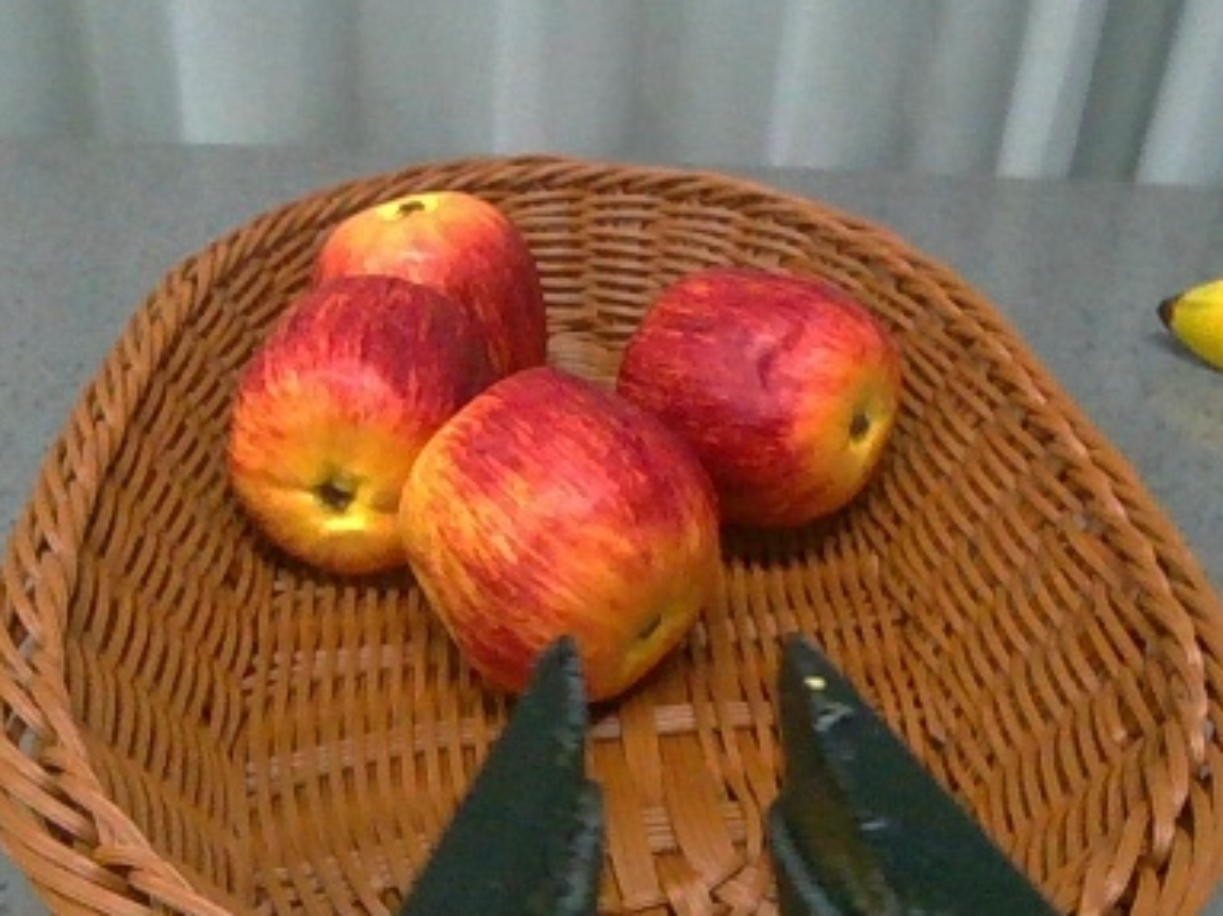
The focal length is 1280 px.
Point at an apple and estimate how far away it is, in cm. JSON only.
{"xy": [560, 515], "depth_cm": 25.9}
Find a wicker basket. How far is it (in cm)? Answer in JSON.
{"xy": [234, 738], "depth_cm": 28.2}
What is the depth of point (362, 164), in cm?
65.1
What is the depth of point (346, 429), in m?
0.297
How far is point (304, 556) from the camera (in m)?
0.320
